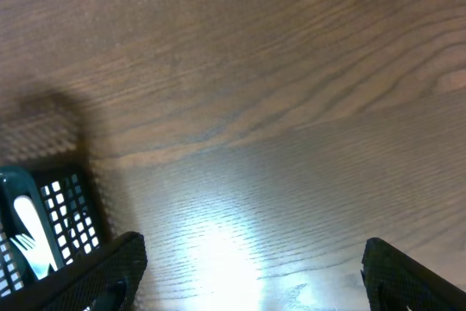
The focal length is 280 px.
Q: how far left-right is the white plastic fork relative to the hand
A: Left 25.8 centimeters
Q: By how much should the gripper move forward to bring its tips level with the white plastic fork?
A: About 17.4 centimeters
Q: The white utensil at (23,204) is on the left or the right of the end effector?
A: Left
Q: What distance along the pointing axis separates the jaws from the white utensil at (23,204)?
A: About 19.2 centimeters
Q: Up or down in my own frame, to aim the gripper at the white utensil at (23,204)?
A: Down
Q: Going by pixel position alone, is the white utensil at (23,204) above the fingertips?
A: Yes
